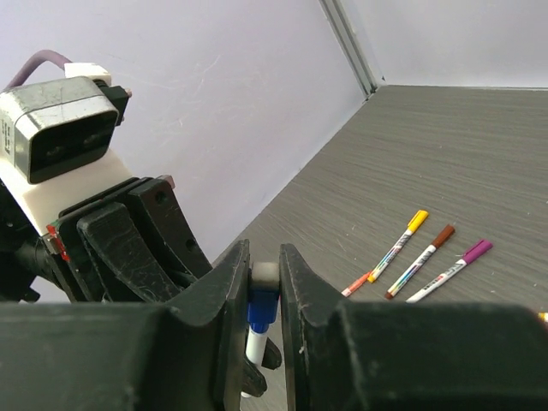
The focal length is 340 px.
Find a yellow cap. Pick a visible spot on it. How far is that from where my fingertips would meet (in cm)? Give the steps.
Where the fingertips would meet: at (264, 249), depth: about 14.9 cm
Yellow cap: at (417, 220), depth: about 51.7 cm
Ahead = object depth - fingertip depth = 51.7 - 14.9 = 36.8 cm
Right of the fingertips: about 23.0 cm
Down from the fingertips: about -0.1 cm
Total distance = sqrt(ahead^2 + right^2 + down^2) = sqrt(36.8^2 + 23.0^2 + (-0.1)^2) = 43.4 cm
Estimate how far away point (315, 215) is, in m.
0.670
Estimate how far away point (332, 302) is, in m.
0.082
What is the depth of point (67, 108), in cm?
14.5
